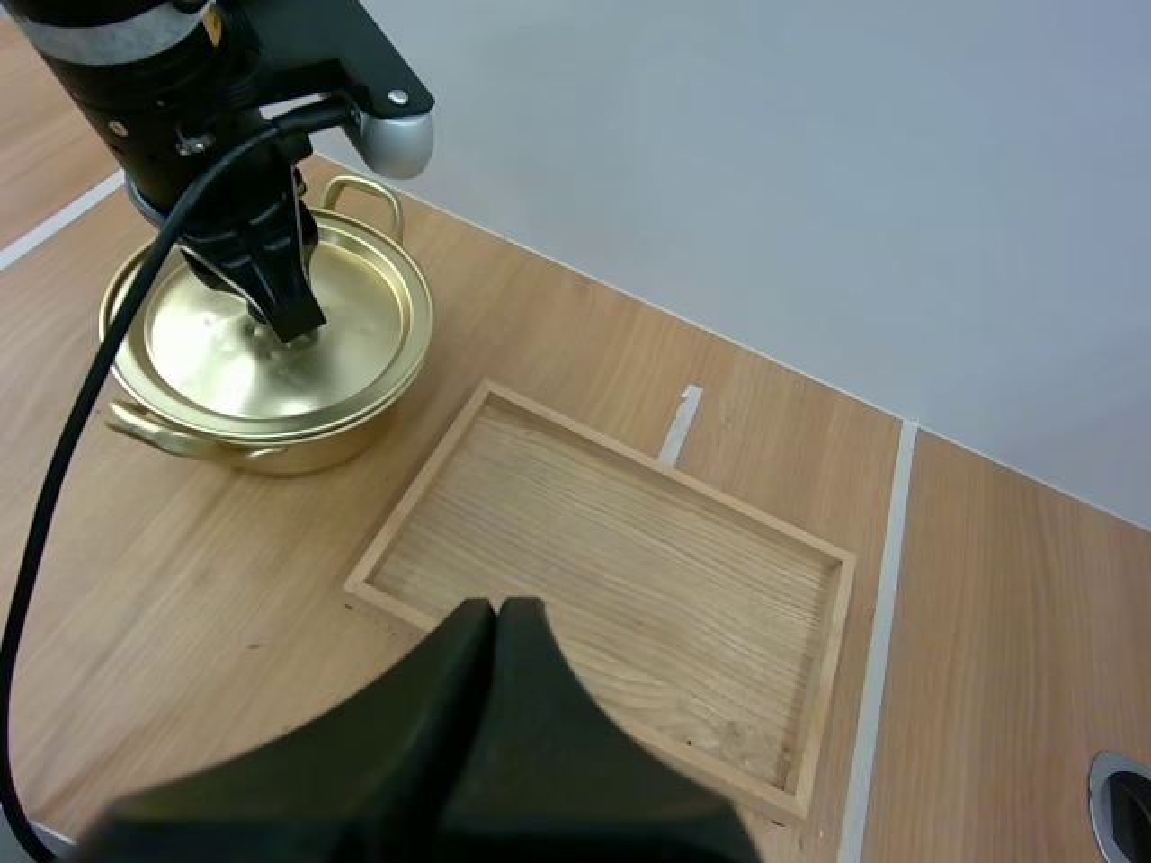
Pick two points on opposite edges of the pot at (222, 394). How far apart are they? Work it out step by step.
Physical size ≈ 18.0 cm
Edges: (107, 425), (424, 280)
Apparent size = √((424 - 107)² + (425 - 280)²) = 349 px
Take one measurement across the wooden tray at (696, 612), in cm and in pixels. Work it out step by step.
Physical size ≈ 26.0 cm
Edges: (418, 476), (830, 698)
Apparent size = √((830 - 418)² + (698 - 476)²) = 468 px
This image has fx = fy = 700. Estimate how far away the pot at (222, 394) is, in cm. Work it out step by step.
Distance from the camera = focal length × physical size / apparent size = 700 × 18.0 / 349 = 36.1 cm
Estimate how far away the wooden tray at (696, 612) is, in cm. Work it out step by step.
Distance from the camera = focal length × physical size / apparent size = 700 × 26.0 / 468 = 38.9 cm
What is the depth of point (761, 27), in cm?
35.7
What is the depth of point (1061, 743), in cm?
41.7
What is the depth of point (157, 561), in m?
0.37
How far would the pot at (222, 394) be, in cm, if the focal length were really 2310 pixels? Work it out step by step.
Distance from the camera = focal length × physical size / apparent size = 2310 × 18.0 / 349 = 119.1 cm
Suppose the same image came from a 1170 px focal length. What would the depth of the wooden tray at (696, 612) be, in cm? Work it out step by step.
Distance from the camera = focal length × physical size / apparent size = 1170 × 26.0 / 468 = 65.0 cm
